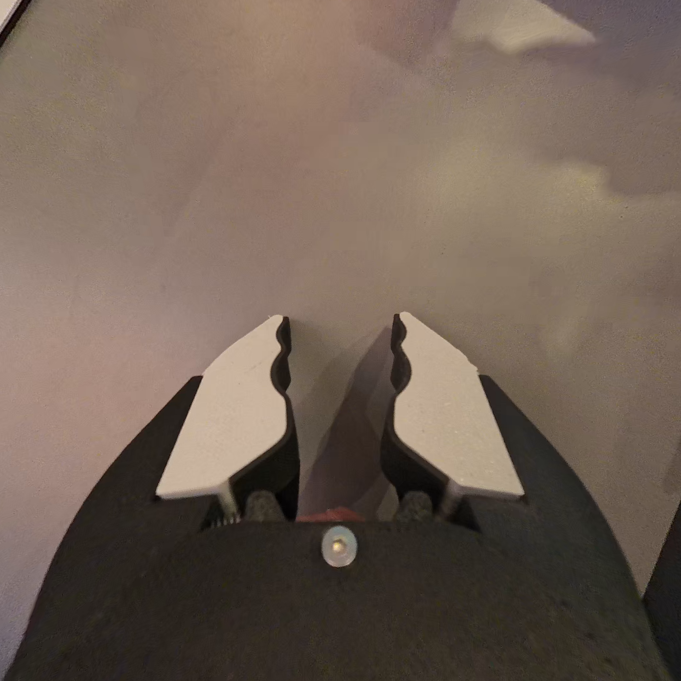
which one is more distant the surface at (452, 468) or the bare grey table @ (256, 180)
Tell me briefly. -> I'd go with the bare grey table @ (256, 180).
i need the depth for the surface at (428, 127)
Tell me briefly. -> Its depth is about 0.158 m.
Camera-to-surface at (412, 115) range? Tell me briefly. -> Somewhere near 0.158 m.
